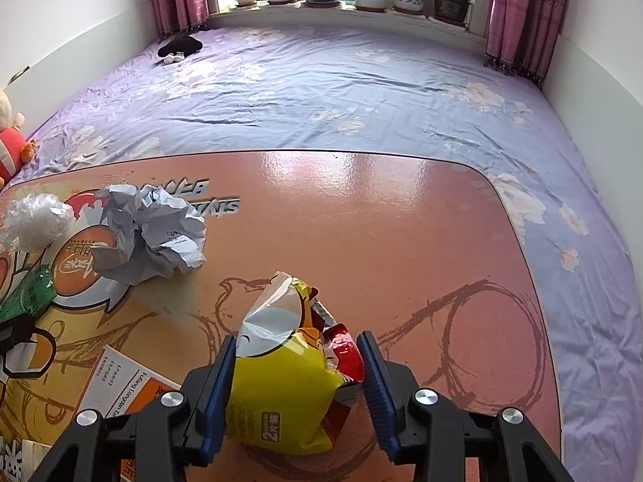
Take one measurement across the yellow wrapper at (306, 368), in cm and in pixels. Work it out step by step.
Actual span ≈ 3.9 cm
Endpoints: (236, 351), (347, 379)
Span in pixels = √((347 - 236)² + (379 - 351)²) = 114 px
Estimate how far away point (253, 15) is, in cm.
122.8
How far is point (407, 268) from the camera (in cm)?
15.1
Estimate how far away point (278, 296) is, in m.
0.118
